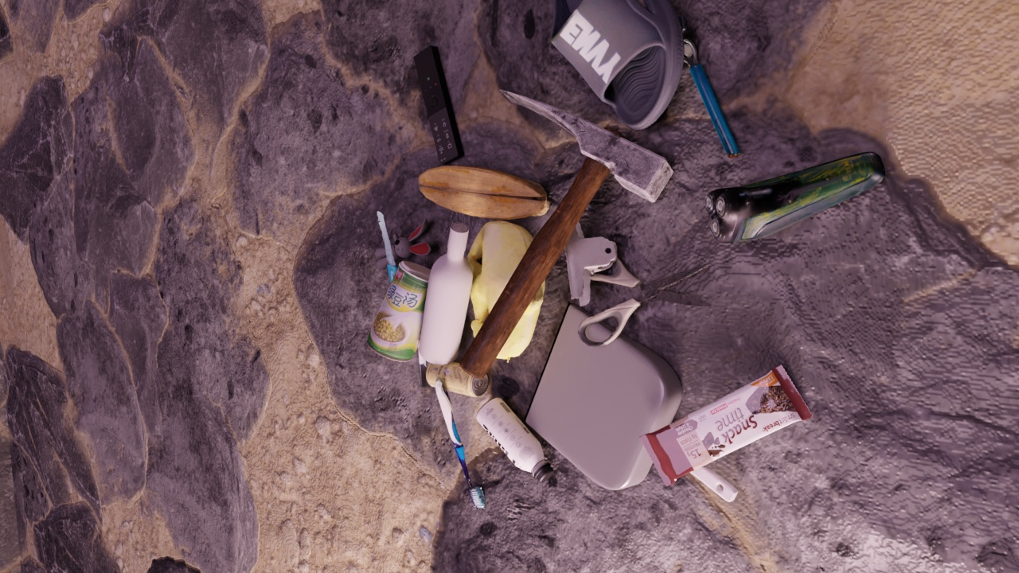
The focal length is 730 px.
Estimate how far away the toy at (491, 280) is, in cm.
86.5
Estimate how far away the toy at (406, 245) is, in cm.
99.5
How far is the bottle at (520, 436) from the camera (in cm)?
89.0
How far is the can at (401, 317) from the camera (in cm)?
96.1
